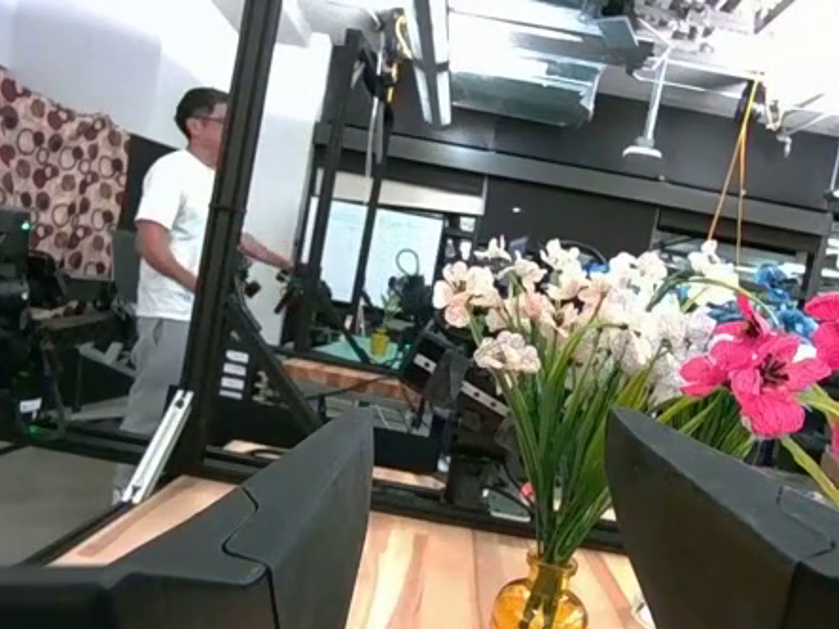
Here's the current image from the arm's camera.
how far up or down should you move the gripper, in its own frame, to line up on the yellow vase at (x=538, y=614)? 243 mm down.
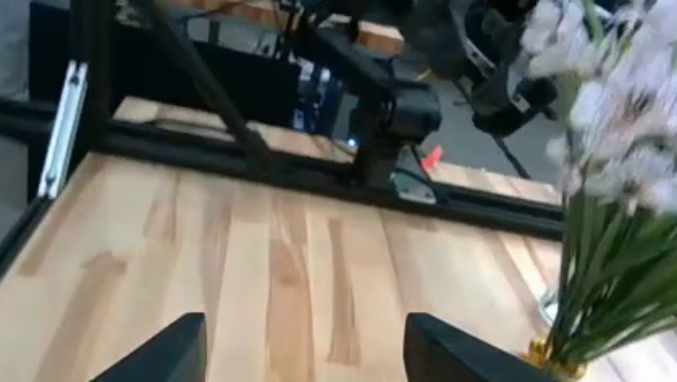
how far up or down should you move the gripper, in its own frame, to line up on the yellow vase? 115 mm down.
